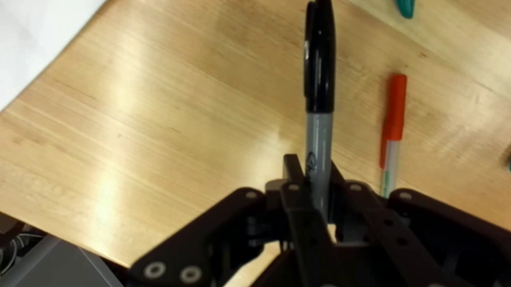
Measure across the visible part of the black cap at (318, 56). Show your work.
Real size: about 1.4 cm
Endpoints: (304, 56), (335, 56)
Size in pixels = 335 - 304 = 31 px
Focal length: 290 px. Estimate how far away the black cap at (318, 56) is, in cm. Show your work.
Distance = focal length * real size / size in pixels = 290 * 1.4 / 31 = 13.1 cm
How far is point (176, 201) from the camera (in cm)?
23.4
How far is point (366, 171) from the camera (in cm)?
21.3
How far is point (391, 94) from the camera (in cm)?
18.6
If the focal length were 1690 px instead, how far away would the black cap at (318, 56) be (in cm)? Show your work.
Distance = focal length * real size / size in pixels = 1690 * 1.4 / 31 = 76.3 cm
